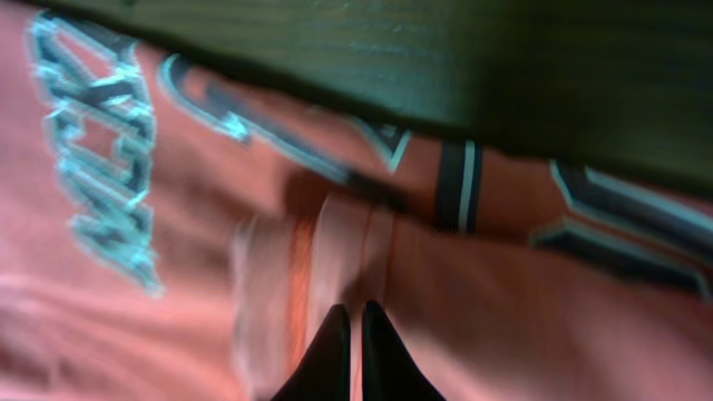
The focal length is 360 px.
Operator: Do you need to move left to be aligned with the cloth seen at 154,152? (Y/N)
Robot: Y.
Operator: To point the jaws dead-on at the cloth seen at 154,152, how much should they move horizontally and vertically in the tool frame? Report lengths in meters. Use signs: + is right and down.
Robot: -0.07, -0.03
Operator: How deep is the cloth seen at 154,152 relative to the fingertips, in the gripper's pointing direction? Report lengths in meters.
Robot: 0.05
